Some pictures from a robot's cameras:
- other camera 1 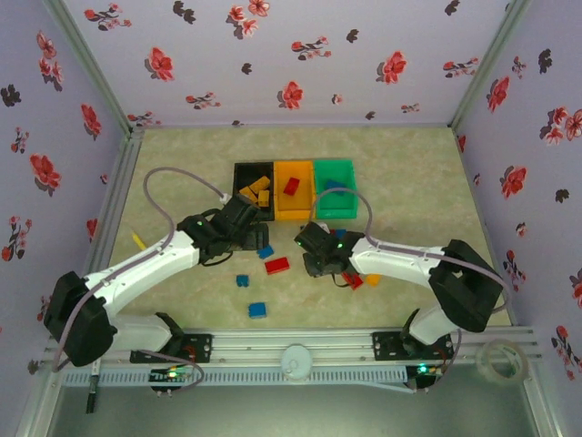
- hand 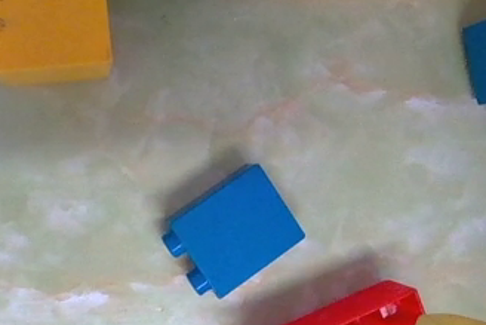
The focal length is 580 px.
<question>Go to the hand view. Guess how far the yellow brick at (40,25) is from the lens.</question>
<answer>18.4 centimeters</answer>
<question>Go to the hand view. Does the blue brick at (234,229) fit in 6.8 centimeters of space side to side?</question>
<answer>Yes</answer>
